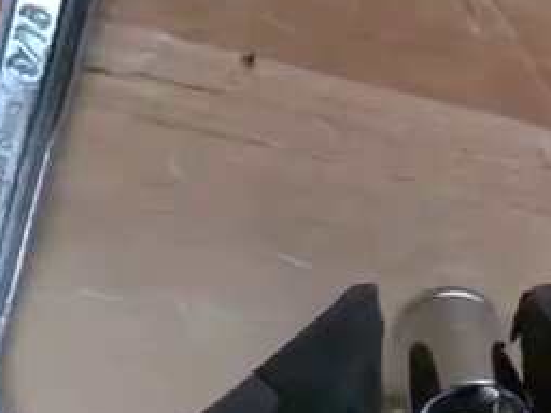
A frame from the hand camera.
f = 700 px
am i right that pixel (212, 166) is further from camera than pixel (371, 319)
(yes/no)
yes
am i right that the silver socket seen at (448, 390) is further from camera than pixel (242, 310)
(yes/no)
no
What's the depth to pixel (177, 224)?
Pixel (177, 224) has a depth from the camera of 11.5 cm.
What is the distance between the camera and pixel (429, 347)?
Pixel (429, 347) is at a depth of 10.4 cm.
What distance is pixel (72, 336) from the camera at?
The z-distance from the camera to pixel (72, 336) is 12.5 cm.
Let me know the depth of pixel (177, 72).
The z-distance from the camera to pixel (177, 72) is 10.5 cm.
